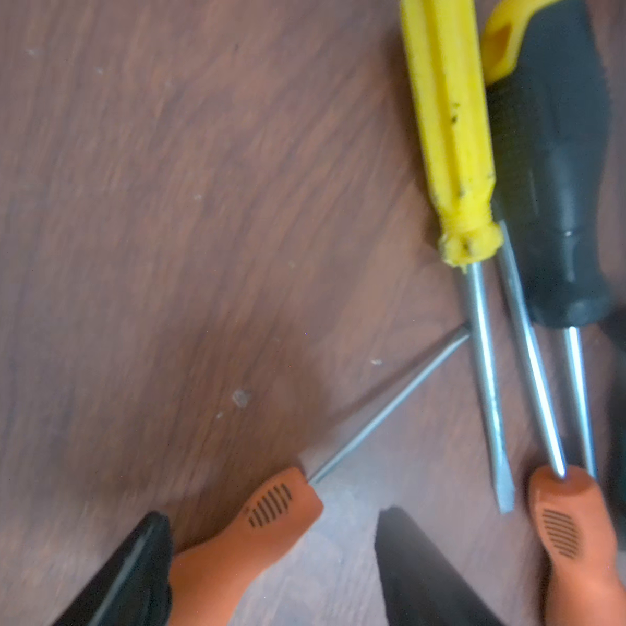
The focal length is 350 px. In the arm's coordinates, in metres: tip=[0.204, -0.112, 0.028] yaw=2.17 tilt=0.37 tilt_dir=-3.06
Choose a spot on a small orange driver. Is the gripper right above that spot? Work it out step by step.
Small orange driver: pixel (217, 567)
Going straight down, the gripper lands at: (272, 496)
Offset right in the picture ~ -0.017 m
Offset up in the picture ~ -0.015 m
Picture right, in the arm's axes = (cos(yaw), sin(yaw)) = (cos(2.17), sin(2.17)) = (-0.564, 0.826)
Picture up, in the arm's axes = (-sin(yaw), cos(yaw)) = (-0.826, -0.564)
Move = offset right * picture right + offset up * picture up = -0.017 * (-0.564, 0.826) + (-0.015) * (-0.826, -0.564) = (0.022, -0.006) m
Goal = tip + move = (0.204, -0.112) + (0.022, -0.006) = (0.226, -0.118) m
Length of the move = sqrt(0.022**2 + (-0.006)**2) = 0.023 m
Lined up (within 0.02 m)? 0.023 >= 0.02, so no
